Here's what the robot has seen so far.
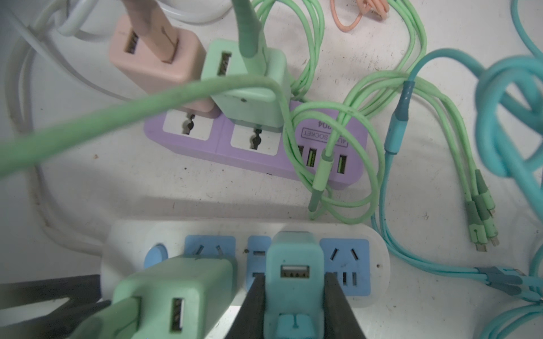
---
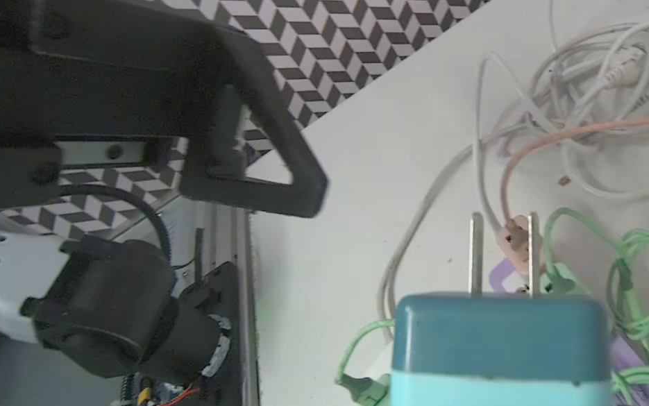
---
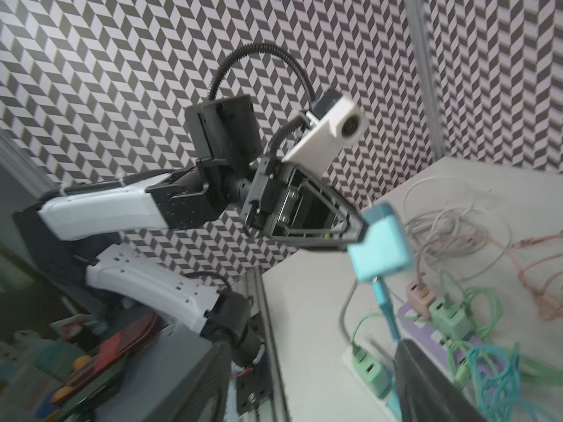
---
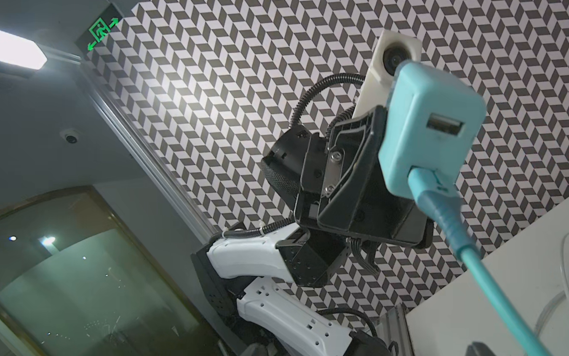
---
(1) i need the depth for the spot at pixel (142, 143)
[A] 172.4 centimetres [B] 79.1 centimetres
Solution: B
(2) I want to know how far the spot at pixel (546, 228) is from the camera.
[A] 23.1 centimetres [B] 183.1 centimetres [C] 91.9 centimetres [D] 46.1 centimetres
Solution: D
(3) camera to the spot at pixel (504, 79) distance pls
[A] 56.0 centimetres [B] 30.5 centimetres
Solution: A
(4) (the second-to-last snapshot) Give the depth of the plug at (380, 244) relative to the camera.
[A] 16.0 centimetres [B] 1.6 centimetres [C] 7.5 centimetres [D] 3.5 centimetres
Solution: A
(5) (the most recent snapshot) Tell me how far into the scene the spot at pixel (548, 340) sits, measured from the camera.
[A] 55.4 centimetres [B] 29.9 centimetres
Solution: B
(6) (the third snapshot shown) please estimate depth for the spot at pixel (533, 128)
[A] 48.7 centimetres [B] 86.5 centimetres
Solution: A
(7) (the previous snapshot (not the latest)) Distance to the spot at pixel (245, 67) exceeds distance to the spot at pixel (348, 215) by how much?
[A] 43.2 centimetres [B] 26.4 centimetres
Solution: A
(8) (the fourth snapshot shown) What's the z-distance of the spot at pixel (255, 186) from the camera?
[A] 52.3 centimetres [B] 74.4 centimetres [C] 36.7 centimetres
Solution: B
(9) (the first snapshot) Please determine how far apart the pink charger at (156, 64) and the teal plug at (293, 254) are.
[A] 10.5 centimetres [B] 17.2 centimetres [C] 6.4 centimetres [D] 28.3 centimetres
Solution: A
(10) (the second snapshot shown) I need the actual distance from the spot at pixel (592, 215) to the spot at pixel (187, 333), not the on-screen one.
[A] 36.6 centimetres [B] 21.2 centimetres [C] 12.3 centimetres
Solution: A
